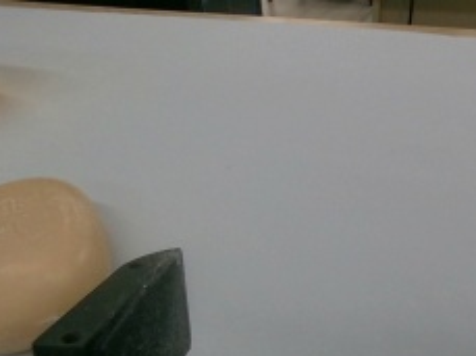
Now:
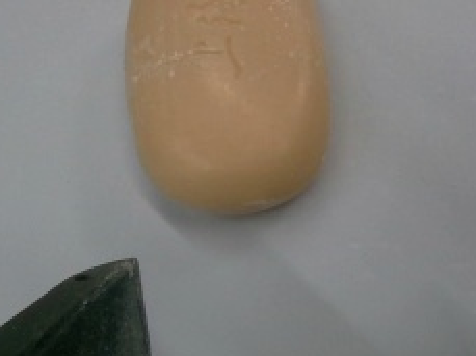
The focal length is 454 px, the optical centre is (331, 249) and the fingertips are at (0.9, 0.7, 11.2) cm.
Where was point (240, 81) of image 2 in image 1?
[22, 242]
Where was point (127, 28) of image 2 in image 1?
out of view
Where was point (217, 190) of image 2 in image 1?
[6, 320]
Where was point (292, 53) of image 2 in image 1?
[66, 219]
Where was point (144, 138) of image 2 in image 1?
out of view
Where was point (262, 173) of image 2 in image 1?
[46, 296]
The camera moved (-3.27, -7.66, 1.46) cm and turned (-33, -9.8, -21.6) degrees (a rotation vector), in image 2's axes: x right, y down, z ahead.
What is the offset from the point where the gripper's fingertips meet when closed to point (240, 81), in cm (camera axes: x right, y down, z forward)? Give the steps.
In image 1: (22, 242)
Lens distortion: small
Without the rotation = (22, 242) rotated by (33, 9.8, 21.6) degrees = (140, -164)
Disparity in y = -164 - 81 = -245 px
Pixels from centre = -164 - 249 = -413 px
Depth = (focal length * move down - pixels from centre * move ahead) / disparity = (454 * (-7.66) - (-413) * 1.46) / (-245) = (-3477.64 - (-602.98)) / (-245) = -2874.66 / (-245) = 11.7 cm
Right of the camera = (x - centre x) * depth / focal length = (240 - 331) * 11.7 / 454 = -2.3 cm
Down from the camera = (y - centre y) * depth / focal length = (81 - 249) * 11.7 / 454 = -4.3 cm
From the fingertips = (right, down, depth) - fingertips = (-2.3, -4.3, 11.7) - (0.9, 0.7, 11.2) = (-3.2, -5.0, 0.5) cm
Is that point where the fingertips would close? no
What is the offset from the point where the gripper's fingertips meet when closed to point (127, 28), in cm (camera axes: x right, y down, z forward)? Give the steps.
In image 1: out of view, so can't triangulate
Depth ≈ 12.7 cm
Right of the camera ≈ -5.8 cm
Down from the camera ≈ -6.3 cm
From the fingertips = (right, down, depth) - fingertips = (-5.8, -6.3, 12.7) - (0.9, 0.7, 11.2) = (-6.7, -7.0, 1.5) cm
Is that point where the fingertips would close? no
